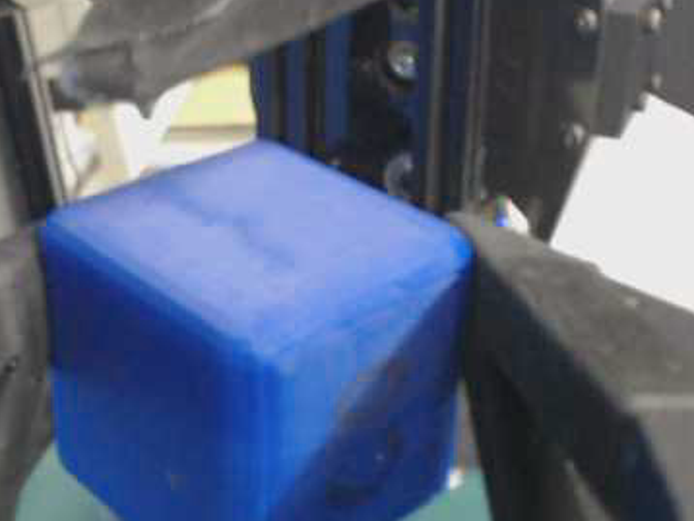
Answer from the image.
Tell me how far it is between the spot at 103,295 and the blue block @ 247,372.
22 mm

Compared with the spot at 22,161, is the spot at 103,295 closer to the camera?
yes

Please report the distance between the lens and the blue block @ 247,372.
129 mm

Compute the depth of the spot at 4,328 in camera coordinates.
136 mm

At what distance from the camera does the spot at 136,396 appear?
144 mm

What's the z-distance of the spot at 31,243 from the camera?
147 mm

What distance separates the spot at 285,305 from the camera?
134 mm

